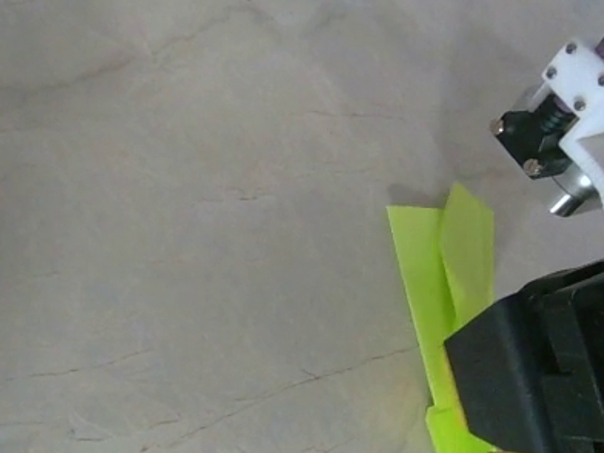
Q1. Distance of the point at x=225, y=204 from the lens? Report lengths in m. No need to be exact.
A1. Somewhere near 0.25 metres.

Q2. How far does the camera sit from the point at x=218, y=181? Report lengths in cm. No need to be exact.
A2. Around 25 centimetres.

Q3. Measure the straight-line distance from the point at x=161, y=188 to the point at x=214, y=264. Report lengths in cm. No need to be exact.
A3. I get 4 centimetres.

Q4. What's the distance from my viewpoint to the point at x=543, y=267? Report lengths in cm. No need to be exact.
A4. Depth: 35 centimetres.

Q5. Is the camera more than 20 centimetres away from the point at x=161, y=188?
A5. yes

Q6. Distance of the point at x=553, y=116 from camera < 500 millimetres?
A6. yes

